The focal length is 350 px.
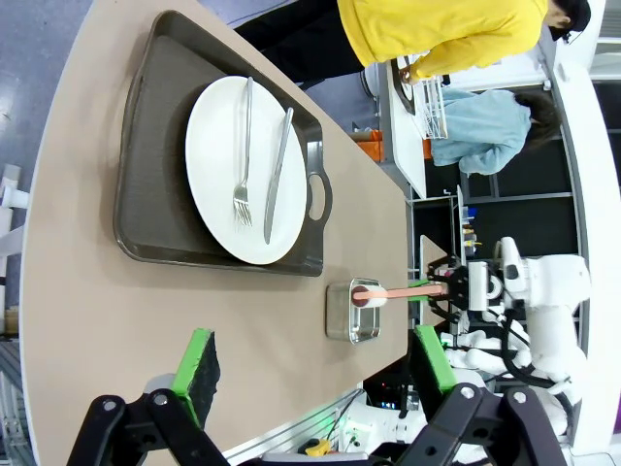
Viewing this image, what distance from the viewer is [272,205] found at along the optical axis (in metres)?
0.504

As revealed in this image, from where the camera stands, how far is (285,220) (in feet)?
1.734

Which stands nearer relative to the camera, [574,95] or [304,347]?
[304,347]

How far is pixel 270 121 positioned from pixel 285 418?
1.526ft

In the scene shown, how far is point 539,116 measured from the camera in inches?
63.49

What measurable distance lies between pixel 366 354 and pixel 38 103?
53.70 inches

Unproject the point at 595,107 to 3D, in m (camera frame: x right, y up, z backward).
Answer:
(3.537, 1.621, -3.095)

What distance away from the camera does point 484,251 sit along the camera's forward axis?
4.409 metres

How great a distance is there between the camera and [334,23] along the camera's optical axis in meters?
0.957

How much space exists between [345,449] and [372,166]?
0.873 m

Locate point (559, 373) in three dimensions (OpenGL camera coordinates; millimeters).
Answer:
(450, -242, -488)

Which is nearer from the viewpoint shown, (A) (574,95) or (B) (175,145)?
(B) (175,145)

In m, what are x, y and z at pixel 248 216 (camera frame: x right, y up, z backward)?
(-0.079, 0.029, -0.455)

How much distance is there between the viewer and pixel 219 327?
41.4 cm

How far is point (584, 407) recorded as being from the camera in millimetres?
2859

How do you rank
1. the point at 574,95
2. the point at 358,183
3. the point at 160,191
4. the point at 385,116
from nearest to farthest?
the point at 160,191 → the point at 358,183 → the point at 385,116 → the point at 574,95

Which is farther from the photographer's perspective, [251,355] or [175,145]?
[251,355]

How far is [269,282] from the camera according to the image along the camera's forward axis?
514 mm

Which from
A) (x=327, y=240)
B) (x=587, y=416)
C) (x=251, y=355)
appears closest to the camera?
(x=251, y=355)

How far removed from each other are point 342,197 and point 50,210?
607 mm

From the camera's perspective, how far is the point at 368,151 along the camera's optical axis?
237.9cm

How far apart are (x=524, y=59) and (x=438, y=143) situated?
3112 mm

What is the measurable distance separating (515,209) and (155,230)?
481.8cm
